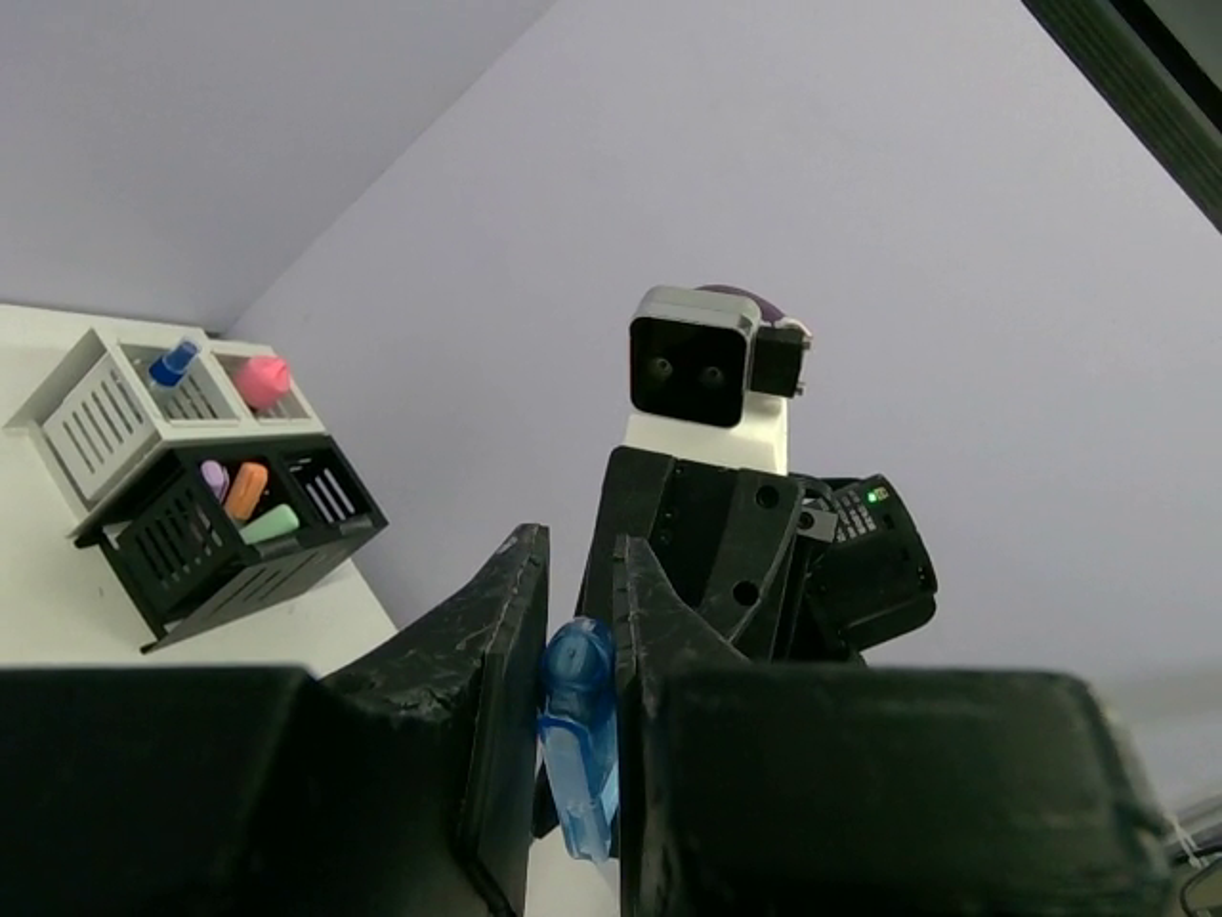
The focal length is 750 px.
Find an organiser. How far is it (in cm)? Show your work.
Position in the image: (167, 535)
Opposite edges: (128, 591), (340, 452)
Size in the image = √((340 - 128)² + (591 - 452)²) = 254 px
Physical size ≈ 21.0 cm
Distance = focal length × physical size / size in the image = 750 × 21.0 / 254 = 62.0 cm
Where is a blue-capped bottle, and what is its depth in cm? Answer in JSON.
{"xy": [579, 740], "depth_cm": 12.0}
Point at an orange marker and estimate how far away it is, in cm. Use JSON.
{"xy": [249, 486], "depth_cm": 60.7}
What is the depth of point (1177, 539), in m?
0.660
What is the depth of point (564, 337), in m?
0.808
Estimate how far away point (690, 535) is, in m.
0.245
